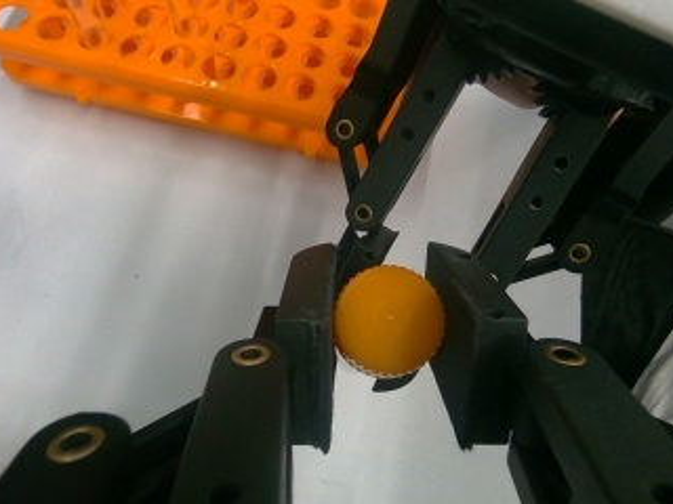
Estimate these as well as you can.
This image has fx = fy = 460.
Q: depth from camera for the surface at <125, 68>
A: 23.6 centimeters
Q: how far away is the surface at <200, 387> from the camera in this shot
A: 23.4 centimeters
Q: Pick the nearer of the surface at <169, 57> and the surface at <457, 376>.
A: The surface at <457, 376>
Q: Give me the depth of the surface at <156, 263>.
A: 25.3 centimeters
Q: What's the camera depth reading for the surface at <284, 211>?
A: 27.2 centimeters
